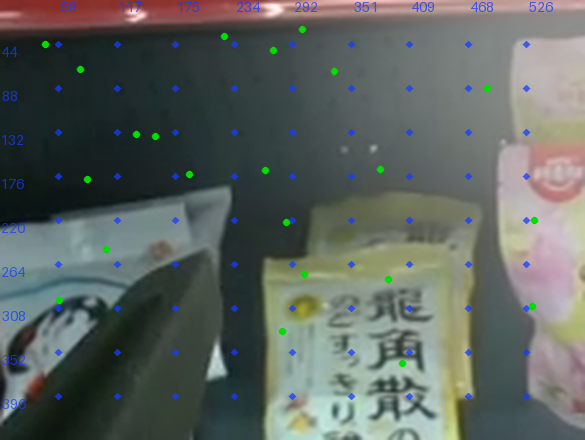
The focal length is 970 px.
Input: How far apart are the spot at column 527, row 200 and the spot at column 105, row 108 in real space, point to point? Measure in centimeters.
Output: 36.0 cm
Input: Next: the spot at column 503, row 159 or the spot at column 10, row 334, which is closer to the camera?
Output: The spot at column 503, row 159
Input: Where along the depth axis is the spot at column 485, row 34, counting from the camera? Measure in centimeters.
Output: 67.6 cm
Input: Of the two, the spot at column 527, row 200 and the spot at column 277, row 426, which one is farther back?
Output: The spot at column 277, row 426
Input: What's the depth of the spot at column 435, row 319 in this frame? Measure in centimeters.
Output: 66.4 cm
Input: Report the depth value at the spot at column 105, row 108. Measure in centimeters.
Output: 76.7 cm
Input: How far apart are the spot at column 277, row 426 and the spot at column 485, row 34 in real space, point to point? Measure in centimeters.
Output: 30.1 cm
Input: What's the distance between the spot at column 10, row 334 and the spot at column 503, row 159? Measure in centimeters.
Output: 35.7 cm
